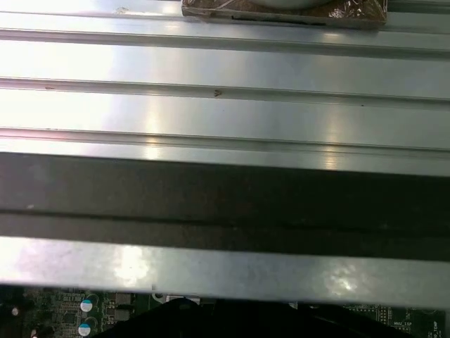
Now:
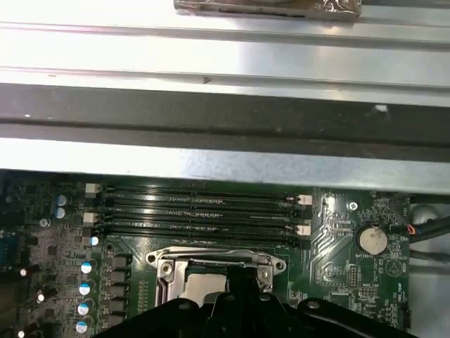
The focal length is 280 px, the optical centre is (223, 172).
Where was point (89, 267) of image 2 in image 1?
[89, 306]
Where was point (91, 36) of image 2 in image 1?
[90, 46]
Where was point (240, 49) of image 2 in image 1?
[251, 60]
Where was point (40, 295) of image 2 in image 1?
[34, 337]
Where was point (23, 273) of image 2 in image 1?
[15, 313]
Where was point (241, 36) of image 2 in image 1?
[253, 45]
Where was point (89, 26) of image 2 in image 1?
[89, 35]
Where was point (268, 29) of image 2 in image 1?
[285, 38]
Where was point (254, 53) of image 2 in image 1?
[267, 64]
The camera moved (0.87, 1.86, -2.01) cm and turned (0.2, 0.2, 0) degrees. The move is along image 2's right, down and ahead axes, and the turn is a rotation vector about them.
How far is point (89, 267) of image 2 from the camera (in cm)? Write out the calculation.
Match in image 1: (89, 306)
Lens distortion: small
Corrected for the turn = (89, 306) rotated by (-0.2, -0.2, 0) degrees = (88, 307)
Parallax in y = 307 - 267 = 40 px
Pixels from centre = 307 - 172 = 135 px
Depth = (focal length * move down - pixels from centre * move ahead) / parallax = (280 * 1.86 - 135 * (-2.01)) / 40 = (520.8 - (-271.35)) / 40 = 792.15 / 40 = 19.8 cm
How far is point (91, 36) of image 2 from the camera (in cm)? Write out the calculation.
Match in image 1: (90, 46)
Lens distortion: small
Corrected for the turn = (90, 46) rotated by (-0.2, -0.2, 0) degrees = (89, 47)
Parallax in y = 47 - 36 = 11 px
Pixels from centre = 47 - 172 = -125 px
Depth = (focal length * move down - pixels from centre * move ahead) / parallax = (280 * 1.86 - (-125) * (-2.01)) / 11 = (520.8 - 251.25) / 11 = 269.55 / 11 = 24.5 cm
